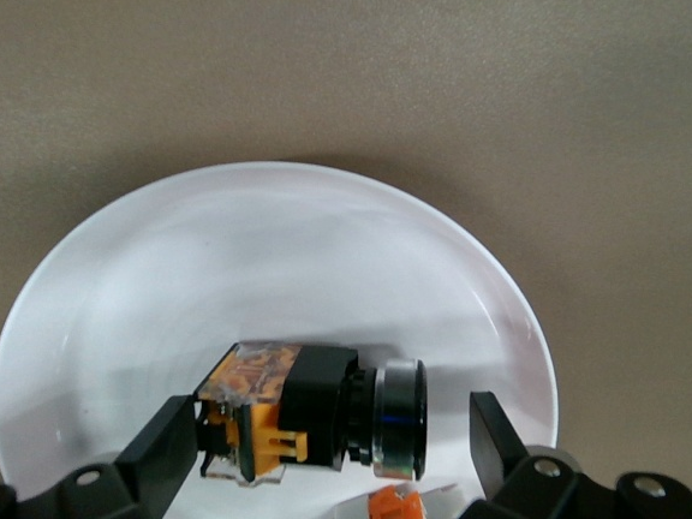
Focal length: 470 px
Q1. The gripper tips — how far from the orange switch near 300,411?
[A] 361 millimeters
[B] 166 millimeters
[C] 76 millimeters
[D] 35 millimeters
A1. D

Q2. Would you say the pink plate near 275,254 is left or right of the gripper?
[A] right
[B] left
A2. B

